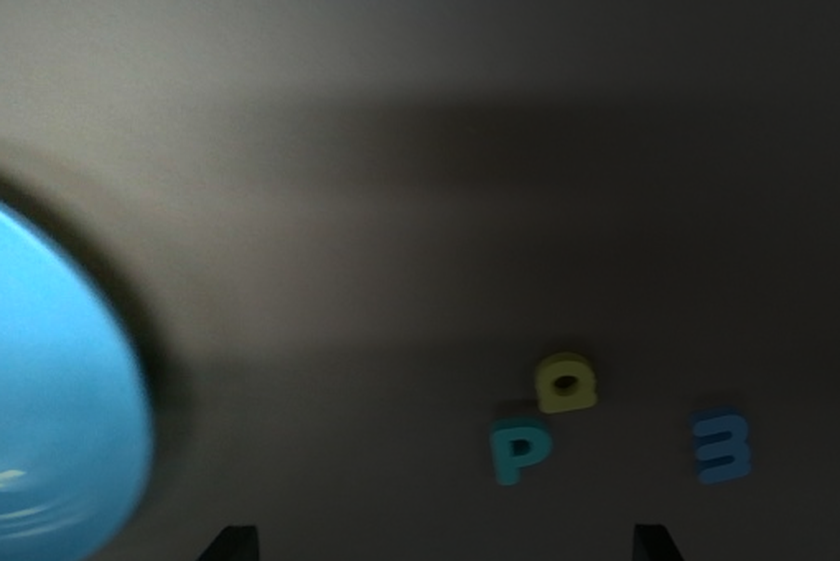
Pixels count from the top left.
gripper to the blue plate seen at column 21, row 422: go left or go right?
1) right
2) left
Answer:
2
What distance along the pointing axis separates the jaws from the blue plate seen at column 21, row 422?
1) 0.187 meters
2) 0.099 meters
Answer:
2
